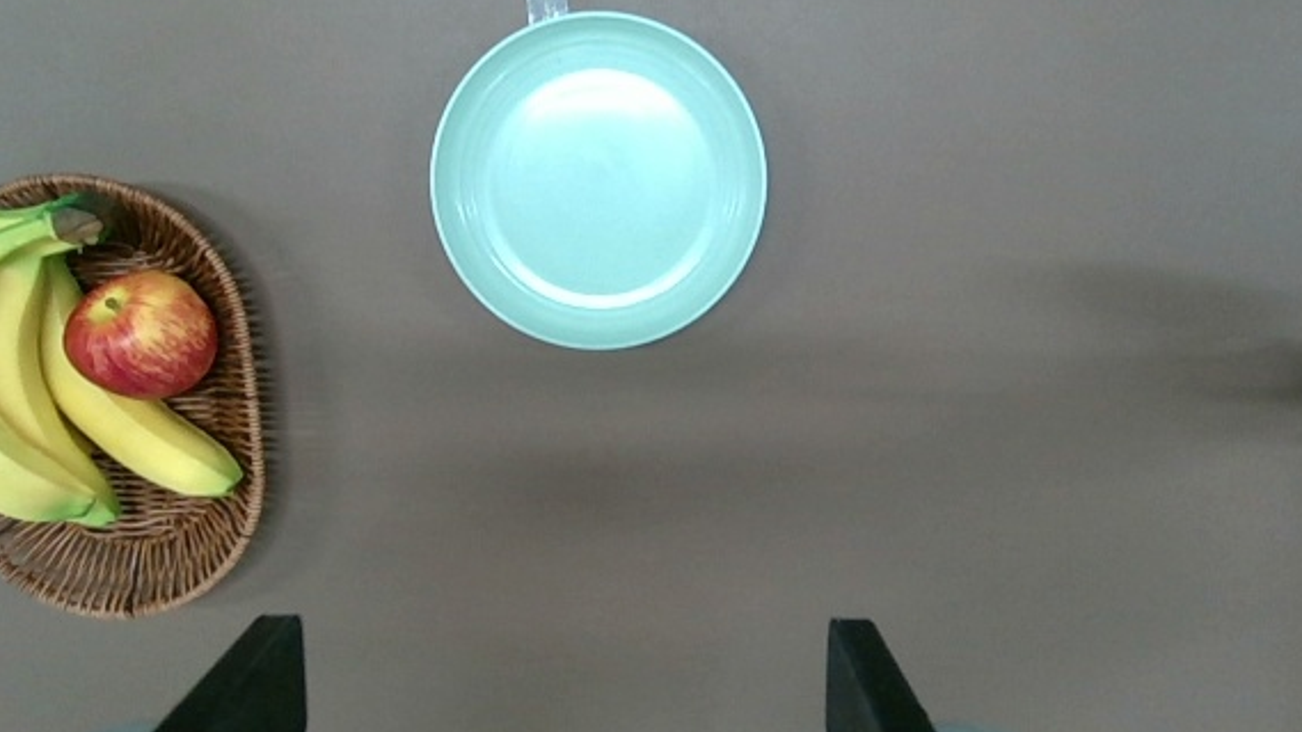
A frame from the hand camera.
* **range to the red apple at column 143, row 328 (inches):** 19
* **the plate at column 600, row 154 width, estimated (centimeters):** 20
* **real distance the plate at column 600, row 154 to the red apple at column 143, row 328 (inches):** 11
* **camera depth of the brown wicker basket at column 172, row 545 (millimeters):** 572
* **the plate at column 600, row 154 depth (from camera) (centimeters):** 54
